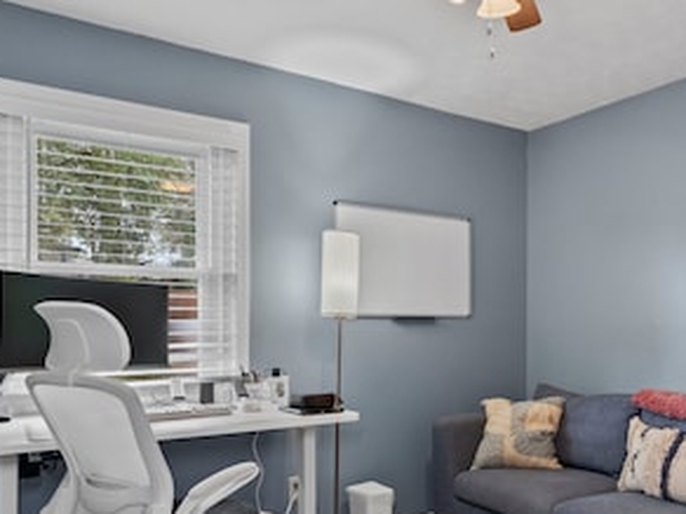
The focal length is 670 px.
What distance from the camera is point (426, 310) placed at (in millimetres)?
4028

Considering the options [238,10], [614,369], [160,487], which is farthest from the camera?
[614,369]

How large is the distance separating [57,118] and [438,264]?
208 centimetres

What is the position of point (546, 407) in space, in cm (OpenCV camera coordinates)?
(114, 84, 353)

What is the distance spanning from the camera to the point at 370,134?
3.96 metres

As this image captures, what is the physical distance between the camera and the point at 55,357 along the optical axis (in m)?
2.43

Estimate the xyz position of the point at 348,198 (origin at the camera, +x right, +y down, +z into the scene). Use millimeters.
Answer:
(65, -320, 3869)

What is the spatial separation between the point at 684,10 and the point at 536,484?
7.38 feet

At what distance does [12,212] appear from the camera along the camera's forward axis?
313 cm

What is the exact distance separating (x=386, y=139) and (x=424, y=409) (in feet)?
5.35

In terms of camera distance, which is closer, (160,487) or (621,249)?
(160,487)

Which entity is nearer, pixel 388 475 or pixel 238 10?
pixel 238 10

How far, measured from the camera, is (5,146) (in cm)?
314

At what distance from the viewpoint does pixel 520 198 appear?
4.47 meters

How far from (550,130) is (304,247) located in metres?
1.88

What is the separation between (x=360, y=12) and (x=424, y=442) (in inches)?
94.7

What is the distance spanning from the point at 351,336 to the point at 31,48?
1971 millimetres

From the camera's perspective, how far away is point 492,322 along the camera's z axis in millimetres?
4283

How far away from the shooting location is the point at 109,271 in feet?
10.8

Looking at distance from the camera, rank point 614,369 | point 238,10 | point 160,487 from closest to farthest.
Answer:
point 160,487, point 238,10, point 614,369

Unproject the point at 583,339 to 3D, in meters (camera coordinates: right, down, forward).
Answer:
(1.51, 0.51, 3.93)

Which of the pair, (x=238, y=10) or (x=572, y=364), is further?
(x=572, y=364)

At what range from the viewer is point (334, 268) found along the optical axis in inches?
136
